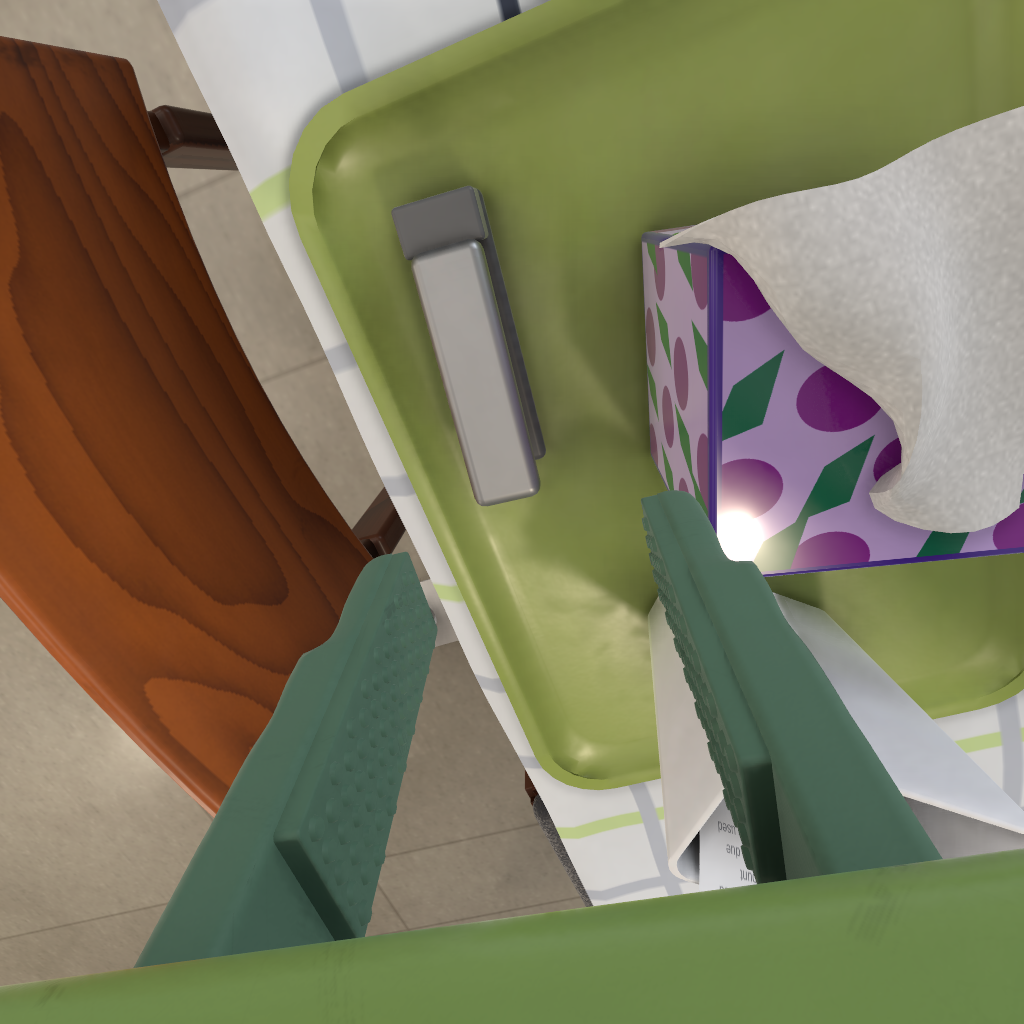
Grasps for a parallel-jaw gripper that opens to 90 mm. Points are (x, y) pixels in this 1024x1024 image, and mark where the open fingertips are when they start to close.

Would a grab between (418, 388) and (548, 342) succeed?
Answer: Yes

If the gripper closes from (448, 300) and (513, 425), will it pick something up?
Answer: No

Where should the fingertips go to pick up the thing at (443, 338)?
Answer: [[421, 362], [534, 329]]

